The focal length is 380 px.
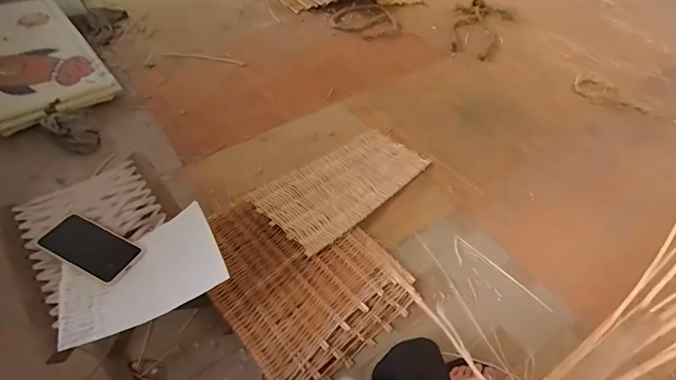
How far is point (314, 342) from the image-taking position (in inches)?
29.76

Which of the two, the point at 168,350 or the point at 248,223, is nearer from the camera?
the point at 168,350

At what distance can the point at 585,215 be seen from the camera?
1.025 m

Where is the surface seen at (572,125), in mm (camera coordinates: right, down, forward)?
(789, -218, 1272)

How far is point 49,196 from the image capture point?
663mm

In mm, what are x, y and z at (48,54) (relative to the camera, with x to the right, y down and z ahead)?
(-942, -441, 1230)

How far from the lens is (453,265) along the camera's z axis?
3.120 ft

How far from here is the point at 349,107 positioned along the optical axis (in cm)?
133.7

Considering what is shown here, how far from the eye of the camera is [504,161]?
1201 millimetres

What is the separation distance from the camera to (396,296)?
852 millimetres

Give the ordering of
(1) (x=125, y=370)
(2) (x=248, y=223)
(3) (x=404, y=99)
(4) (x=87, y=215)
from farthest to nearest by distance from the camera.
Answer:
1. (3) (x=404, y=99)
2. (2) (x=248, y=223)
3. (1) (x=125, y=370)
4. (4) (x=87, y=215)

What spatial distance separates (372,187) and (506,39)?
1005mm

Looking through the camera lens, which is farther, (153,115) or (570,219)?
(153,115)

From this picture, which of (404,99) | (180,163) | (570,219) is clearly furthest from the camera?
(404,99)

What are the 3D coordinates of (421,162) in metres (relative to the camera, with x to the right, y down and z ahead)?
(0.258, -0.085, 1.168)

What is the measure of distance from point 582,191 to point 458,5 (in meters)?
1.066

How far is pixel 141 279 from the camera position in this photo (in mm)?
589

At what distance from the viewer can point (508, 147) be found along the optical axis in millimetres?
1232

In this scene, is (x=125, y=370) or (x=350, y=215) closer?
(x=125, y=370)

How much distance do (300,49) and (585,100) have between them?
107.3 centimetres

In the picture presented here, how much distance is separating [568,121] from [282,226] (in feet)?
3.428

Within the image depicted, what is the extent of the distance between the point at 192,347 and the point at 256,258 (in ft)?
0.754

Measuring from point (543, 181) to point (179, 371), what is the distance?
108.1 cm
